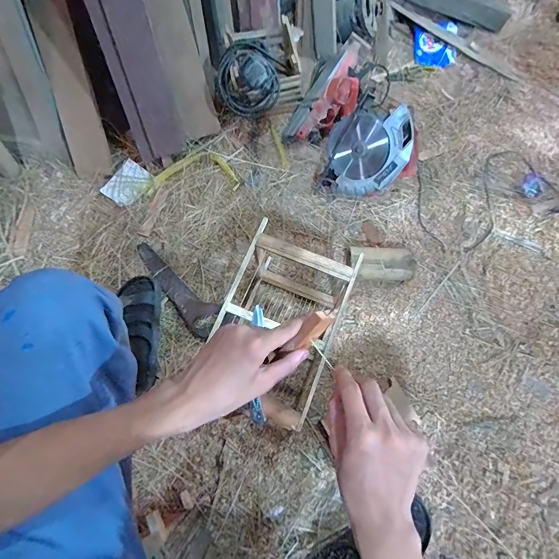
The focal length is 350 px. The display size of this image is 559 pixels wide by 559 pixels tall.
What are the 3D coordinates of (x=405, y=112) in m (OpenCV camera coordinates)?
(0.296, -0.392, 0.815)

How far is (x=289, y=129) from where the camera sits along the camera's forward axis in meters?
1.082

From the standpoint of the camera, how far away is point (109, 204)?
100.8cm

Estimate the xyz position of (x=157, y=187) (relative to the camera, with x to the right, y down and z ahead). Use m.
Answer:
(-0.356, -0.269, 1.017)

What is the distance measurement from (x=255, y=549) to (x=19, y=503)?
1.804 feet

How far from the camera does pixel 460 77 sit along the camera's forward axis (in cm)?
115.7

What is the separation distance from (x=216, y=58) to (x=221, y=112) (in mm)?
154

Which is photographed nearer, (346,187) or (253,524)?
(253,524)

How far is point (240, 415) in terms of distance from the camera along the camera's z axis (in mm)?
787

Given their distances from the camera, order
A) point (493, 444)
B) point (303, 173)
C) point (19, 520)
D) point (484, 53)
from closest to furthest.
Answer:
point (19, 520)
point (493, 444)
point (303, 173)
point (484, 53)

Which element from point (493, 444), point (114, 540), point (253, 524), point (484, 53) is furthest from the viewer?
point (484, 53)

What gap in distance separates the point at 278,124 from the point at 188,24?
354 mm

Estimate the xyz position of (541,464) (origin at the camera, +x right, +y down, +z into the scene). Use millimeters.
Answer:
(572, 403, 758)

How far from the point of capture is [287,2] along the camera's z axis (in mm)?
1287

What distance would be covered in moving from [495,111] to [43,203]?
4.687 feet

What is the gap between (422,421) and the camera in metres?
0.784

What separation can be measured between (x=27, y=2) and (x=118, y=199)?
1.598 ft

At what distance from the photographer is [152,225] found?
97.0cm

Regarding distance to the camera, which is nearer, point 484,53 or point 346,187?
point 346,187

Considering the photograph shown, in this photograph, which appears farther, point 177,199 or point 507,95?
point 507,95

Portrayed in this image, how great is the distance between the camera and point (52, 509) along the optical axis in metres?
0.351

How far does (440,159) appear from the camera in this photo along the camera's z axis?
3.438 ft

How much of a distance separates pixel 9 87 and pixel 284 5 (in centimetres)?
96.3
